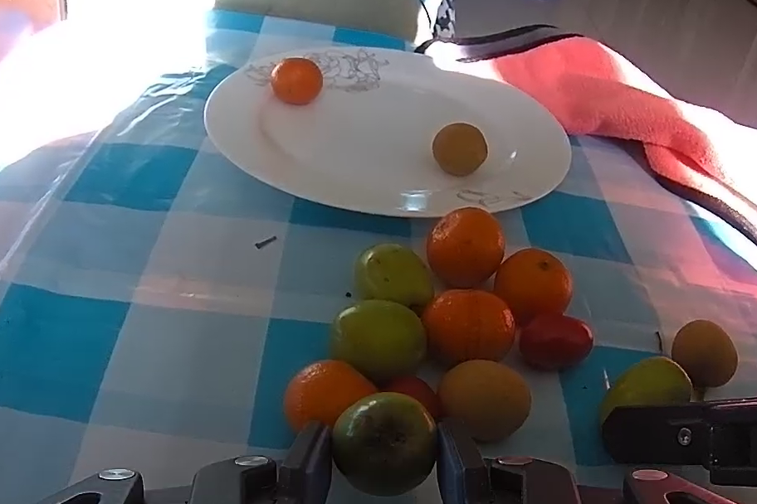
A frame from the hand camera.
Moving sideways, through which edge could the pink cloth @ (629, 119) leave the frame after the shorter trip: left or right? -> right
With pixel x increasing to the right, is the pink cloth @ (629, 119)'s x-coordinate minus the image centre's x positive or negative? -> positive
